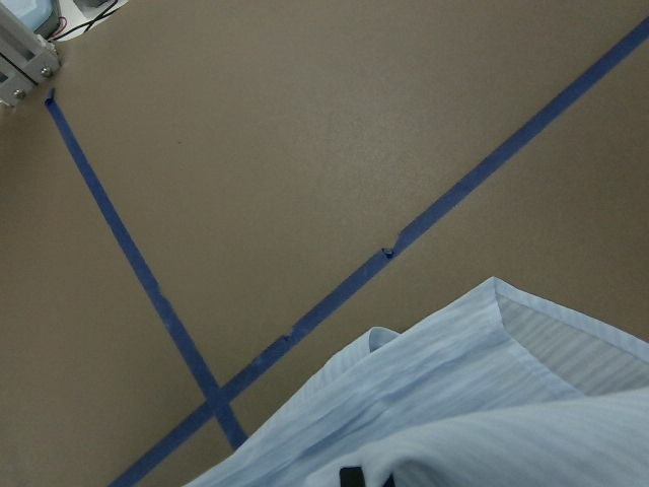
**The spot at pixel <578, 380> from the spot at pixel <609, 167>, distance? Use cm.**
Around 11.4 cm, point to point.

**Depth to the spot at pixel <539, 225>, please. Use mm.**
Depth: 245 mm.

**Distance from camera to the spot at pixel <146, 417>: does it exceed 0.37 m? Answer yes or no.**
No

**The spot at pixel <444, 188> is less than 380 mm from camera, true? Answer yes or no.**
Yes

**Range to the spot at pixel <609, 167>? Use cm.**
That's 24.7 cm.

